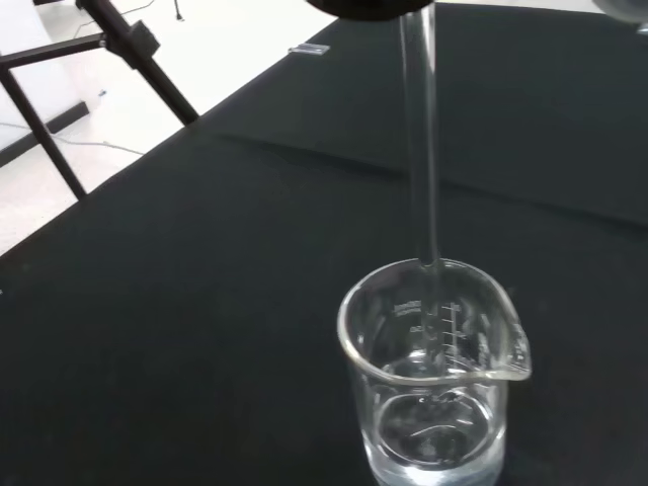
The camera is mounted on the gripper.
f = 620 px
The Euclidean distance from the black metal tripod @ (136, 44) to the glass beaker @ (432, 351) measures 44.7 cm.
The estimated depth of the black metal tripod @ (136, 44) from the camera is 59.2 cm.
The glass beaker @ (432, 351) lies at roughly 29.5 cm from the camera.
